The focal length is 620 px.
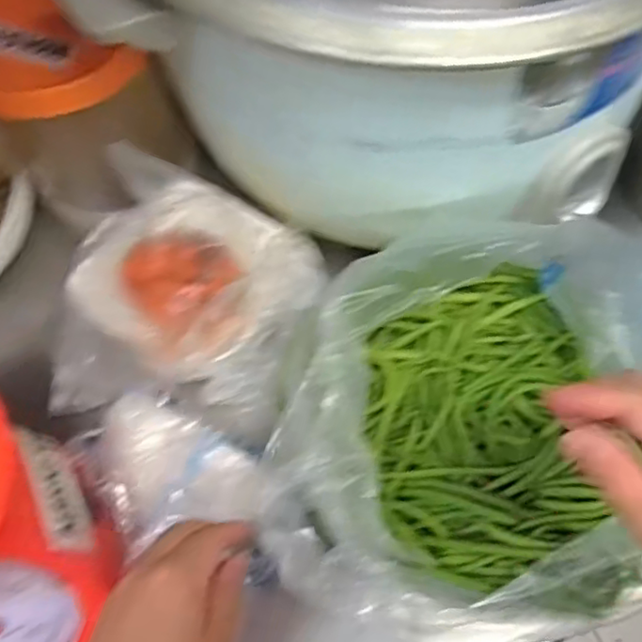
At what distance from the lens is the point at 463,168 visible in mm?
445

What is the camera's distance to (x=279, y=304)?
47.7 cm

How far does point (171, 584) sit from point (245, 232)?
290 millimetres

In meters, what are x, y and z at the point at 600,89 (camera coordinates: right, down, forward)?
(0.185, -0.153, 0.390)

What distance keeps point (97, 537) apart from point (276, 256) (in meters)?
0.229

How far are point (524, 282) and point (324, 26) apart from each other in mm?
236

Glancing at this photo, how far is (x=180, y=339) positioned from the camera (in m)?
0.487

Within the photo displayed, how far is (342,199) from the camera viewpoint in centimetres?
44.8

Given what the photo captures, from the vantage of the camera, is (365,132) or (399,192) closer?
(365,132)

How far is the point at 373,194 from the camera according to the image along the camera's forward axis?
446 mm

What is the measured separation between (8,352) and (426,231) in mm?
372

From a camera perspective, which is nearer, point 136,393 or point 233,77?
point 233,77

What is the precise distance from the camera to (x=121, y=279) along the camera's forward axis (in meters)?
0.514

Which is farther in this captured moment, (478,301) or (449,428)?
(478,301)

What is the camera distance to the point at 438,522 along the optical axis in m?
0.397

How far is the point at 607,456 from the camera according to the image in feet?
0.781

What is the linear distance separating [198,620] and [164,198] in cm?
32.4

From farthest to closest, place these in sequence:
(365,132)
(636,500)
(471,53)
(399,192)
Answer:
(399,192) > (365,132) > (471,53) > (636,500)

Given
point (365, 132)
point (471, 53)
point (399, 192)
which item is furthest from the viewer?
point (399, 192)

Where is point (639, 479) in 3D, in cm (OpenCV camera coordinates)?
(12.9, 6.5, 22.8)

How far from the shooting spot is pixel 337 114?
15.72 inches

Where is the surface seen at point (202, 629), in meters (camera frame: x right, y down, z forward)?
(-0.057, 0.155, 0.320)

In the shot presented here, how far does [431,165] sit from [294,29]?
140 millimetres
